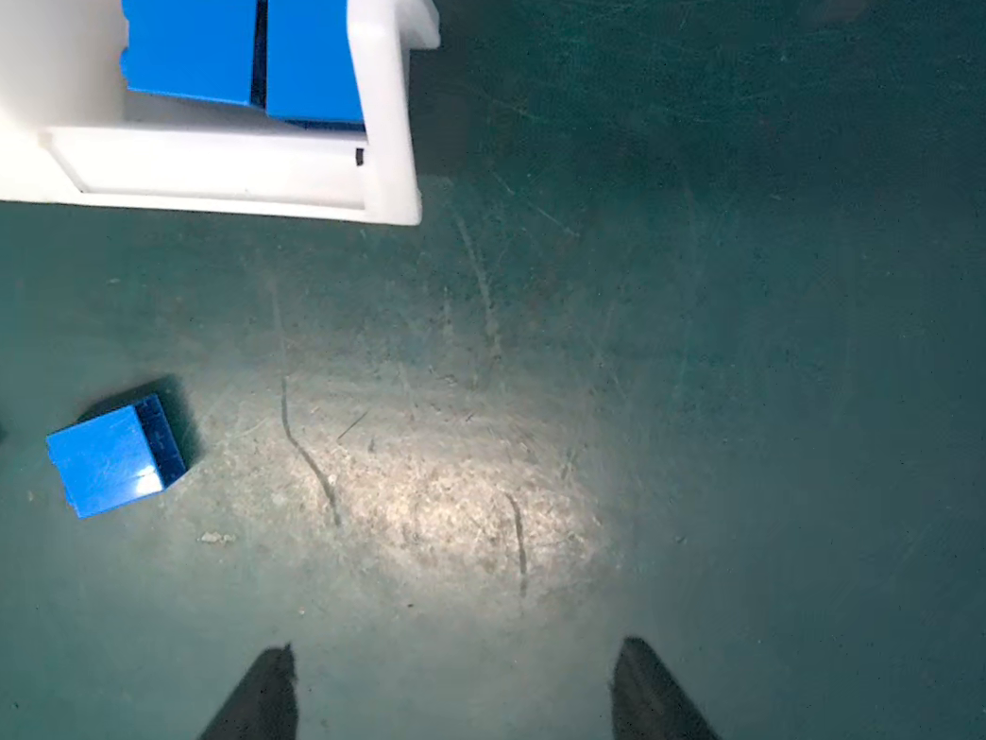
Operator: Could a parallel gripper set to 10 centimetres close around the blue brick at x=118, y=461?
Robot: yes
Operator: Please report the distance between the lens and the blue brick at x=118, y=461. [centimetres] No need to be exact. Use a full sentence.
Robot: The image puts the blue brick at x=118, y=461 at a depth of 23 centimetres.
